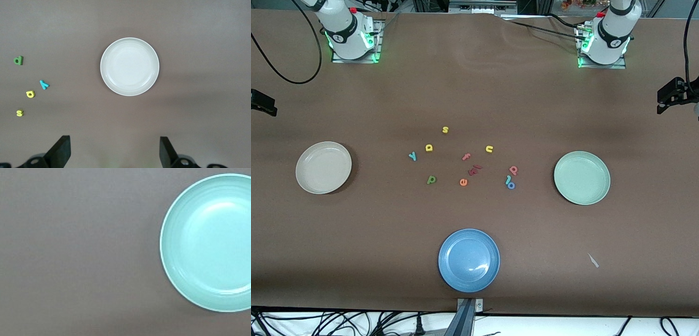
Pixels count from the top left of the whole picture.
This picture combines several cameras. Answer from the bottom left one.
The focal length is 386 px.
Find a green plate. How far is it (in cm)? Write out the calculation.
Pixel: (229, 242)
Edges: (228, 173), (228, 311)
Apparent size = 311 - 173 = 138 px
Physical size ≈ 19.6 cm
Depth = focal length × physical size / apparent size = 386 × 19.6 / 138 = 54.8 cm
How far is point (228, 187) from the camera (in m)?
0.551
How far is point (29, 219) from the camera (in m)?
0.563
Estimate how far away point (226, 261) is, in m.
0.567
